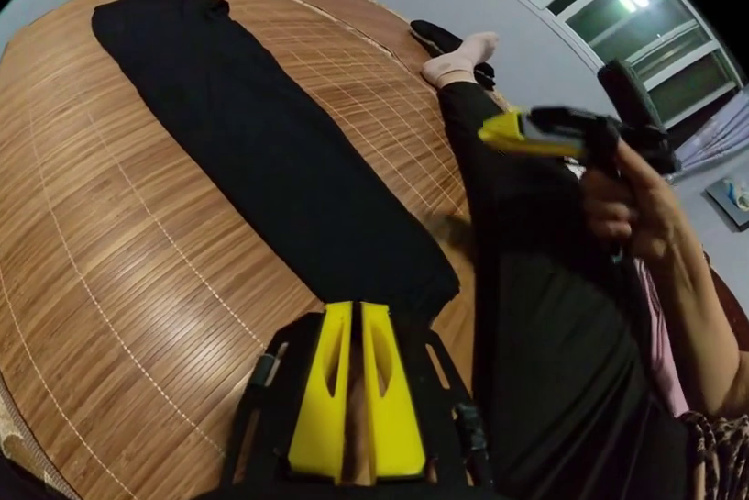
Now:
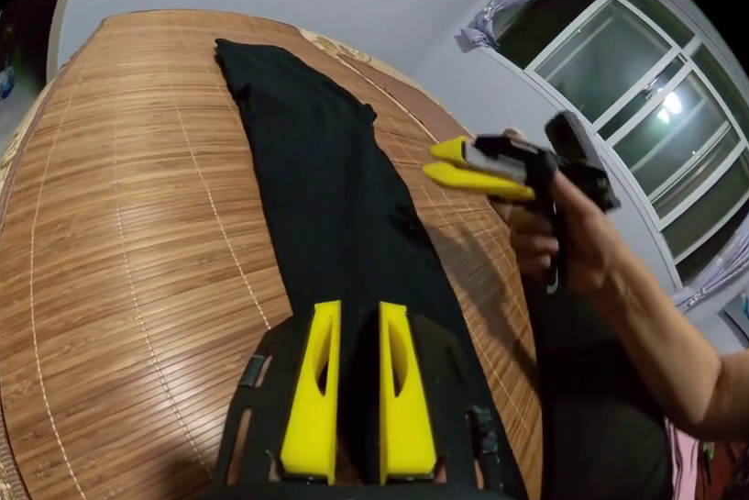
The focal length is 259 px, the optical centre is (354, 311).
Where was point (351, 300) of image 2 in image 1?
[186, 136]
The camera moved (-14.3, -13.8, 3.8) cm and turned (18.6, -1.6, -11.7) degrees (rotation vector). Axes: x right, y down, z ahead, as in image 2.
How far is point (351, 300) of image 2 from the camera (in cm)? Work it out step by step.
In image 1: (186, 136)
Lens distortion: too large to triangulate
Estimated depth ~ 23.7 cm
